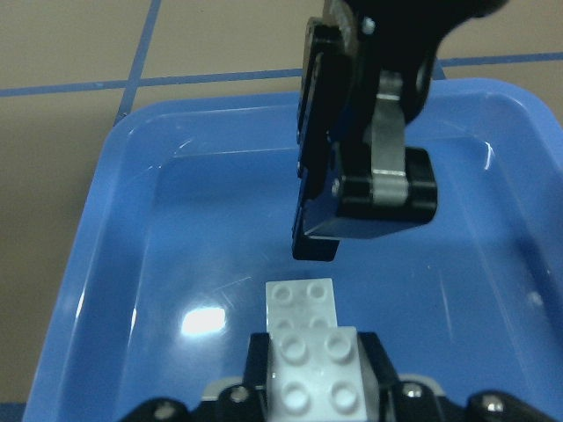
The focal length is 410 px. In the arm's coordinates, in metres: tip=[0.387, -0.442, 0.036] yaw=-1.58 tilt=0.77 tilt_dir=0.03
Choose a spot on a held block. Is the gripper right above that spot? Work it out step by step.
Held block: at (317, 365)
Where the gripper would land: (313, 358)
Offset right in the picture: about 0.000 m
Offset up in the picture: about -0.008 m
Picture right, in the arm's axes = (cos(yaw), sin(yaw)) = (cos(-1.58), sin(-1.58)) = (-0.009, -1.000)
Picture up, in the arm's axes = (-sin(yaw), cos(yaw)) = (1.000, -0.009)
Move = offset right * picture right + offset up * picture up = 0.000 * (-0.009, -1.000) + (-0.008) * (1.000, -0.009) = (-0.008, 0.000) m
New position = tip + move = (0.387, -0.442) + (-0.008, 0.000) = (0.379, -0.442) m
Length of the move = sqrt((-0.008)^2 + 0.000^2) = 0.008 m
Lined up (within 0.02 m)? 0.008 < 0.02, so yes
